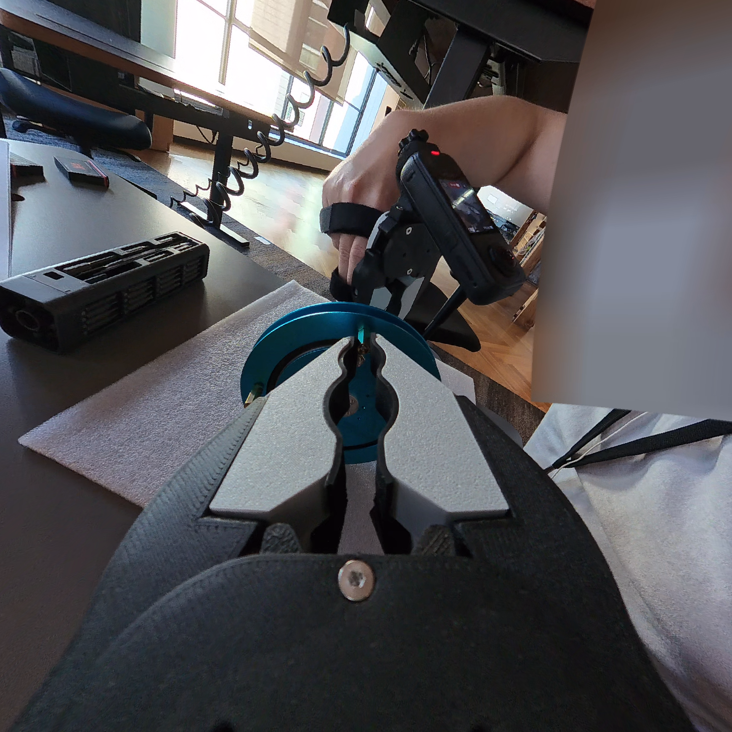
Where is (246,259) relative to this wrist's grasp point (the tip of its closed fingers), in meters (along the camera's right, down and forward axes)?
(-0.162, -0.131, 0.267)

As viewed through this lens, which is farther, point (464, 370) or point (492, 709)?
point (464, 370)

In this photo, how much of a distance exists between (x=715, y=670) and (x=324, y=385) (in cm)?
29.5

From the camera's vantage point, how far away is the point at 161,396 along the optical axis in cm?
20.9

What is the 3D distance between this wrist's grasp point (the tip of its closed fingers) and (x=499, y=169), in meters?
0.309

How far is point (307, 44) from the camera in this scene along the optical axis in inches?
153.70

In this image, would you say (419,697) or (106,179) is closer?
(419,697)

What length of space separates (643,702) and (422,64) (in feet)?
4.210

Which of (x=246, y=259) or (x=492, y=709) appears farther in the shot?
(x=246, y=259)

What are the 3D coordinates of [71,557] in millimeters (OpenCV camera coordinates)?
(-130, 84, 135)

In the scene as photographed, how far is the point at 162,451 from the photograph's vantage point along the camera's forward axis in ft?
0.599

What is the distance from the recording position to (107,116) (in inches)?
55.72

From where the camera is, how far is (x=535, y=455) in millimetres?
369

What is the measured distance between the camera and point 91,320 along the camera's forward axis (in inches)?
8.52

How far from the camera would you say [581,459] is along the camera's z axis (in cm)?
29.4

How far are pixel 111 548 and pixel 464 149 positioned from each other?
1.305ft

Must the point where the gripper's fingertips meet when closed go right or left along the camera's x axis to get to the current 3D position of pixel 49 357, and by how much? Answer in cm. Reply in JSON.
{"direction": "left", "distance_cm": 20.7}

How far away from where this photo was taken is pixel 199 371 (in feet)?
0.781

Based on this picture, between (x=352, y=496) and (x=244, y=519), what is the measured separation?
15.9 cm

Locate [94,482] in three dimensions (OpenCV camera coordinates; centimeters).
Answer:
(-14.0, 6.0, 15.9)

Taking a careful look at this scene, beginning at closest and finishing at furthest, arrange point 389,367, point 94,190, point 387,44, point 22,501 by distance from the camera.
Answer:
1. point 389,367
2. point 22,501
3. point 94,190
4. point 387,44

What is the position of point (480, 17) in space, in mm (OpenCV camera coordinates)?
(181, -552, 487)

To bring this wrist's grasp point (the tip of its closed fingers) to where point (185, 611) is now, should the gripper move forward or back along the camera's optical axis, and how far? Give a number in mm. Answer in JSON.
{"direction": "back", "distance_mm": 106}

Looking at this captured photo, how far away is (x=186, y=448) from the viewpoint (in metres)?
0.190

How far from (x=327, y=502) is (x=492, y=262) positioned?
0.592ft

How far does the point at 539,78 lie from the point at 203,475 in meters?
0.977

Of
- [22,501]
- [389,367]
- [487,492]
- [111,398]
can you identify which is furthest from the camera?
[111,398]
